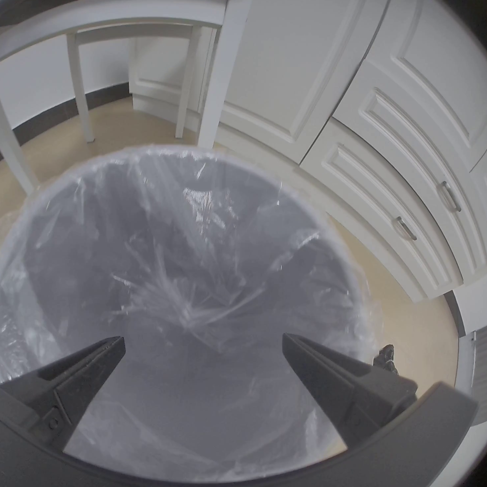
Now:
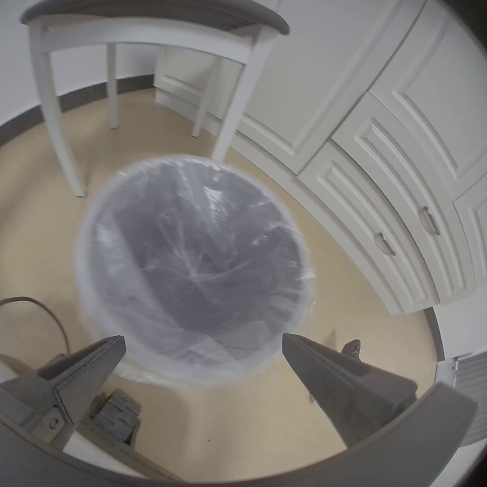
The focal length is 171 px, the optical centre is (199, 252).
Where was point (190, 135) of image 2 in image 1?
[174, 137]
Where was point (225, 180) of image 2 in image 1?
[213, 173]
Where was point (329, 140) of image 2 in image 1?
[331, 119]
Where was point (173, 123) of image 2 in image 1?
[154, 128]
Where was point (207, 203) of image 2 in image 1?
[191, 214]
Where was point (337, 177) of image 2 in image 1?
[345, 160]
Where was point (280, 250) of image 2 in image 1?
[315, 275]
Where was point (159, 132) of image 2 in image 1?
[139, 139]
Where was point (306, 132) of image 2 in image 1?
[303, 114]
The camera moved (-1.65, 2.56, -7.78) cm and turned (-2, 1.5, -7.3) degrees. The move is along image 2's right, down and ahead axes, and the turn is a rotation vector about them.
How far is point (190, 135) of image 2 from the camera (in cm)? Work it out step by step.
Match in image 1: (174, 137)
Lens distortion: too large to triangulate
Depth by eye: about 61.6 cm
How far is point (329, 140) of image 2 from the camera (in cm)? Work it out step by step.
Match in image 1: (331, 119)
Lens distortion: too large to triangulate
Depth by eye: about 37.8 cm
